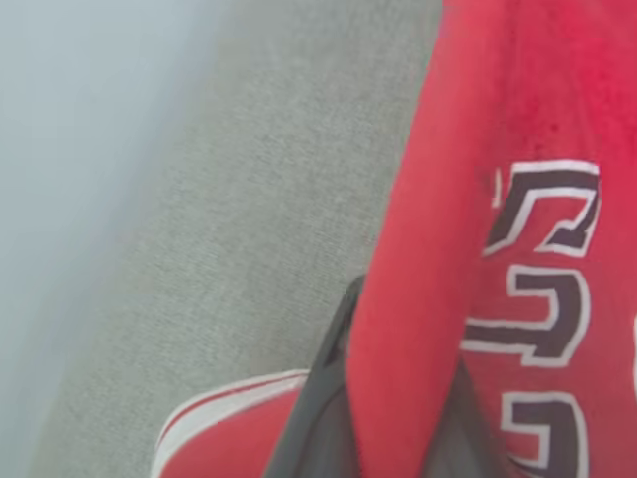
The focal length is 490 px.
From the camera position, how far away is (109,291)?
31.8cm

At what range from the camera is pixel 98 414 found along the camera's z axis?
0.970 ft

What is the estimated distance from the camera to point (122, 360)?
296 mm

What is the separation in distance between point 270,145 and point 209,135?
49 millimetres

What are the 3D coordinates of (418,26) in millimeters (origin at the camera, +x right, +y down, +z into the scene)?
(52, -112, 254)

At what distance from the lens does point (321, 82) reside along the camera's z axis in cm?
27.6

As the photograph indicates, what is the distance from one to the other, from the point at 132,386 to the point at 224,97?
0.576 feet

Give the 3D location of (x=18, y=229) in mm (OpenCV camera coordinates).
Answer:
(-242, -7, 442)

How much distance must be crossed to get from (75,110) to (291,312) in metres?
0.310

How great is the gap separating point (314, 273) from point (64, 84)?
1.013 ft

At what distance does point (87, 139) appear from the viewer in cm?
46.3

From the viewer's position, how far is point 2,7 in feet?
1.251

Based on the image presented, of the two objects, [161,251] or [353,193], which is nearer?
[353,193]

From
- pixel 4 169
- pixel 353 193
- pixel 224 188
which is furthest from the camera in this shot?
pixel 4 169

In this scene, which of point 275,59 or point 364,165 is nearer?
point 364,165

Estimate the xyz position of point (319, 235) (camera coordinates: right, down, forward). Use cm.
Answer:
(0.1, -0.2, 24.9)

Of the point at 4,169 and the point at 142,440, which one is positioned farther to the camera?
the point at 4,169

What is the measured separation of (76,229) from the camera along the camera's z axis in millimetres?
483

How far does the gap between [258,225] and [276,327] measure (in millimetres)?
57

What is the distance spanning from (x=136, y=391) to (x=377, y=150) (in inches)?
7.26

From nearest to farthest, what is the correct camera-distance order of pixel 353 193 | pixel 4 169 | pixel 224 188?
1. pixel 353 193
2. pixel 224 188
3. pixel 4 169

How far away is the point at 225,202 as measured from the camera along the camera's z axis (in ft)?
0.943

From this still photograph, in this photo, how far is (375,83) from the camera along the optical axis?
0.258 metres
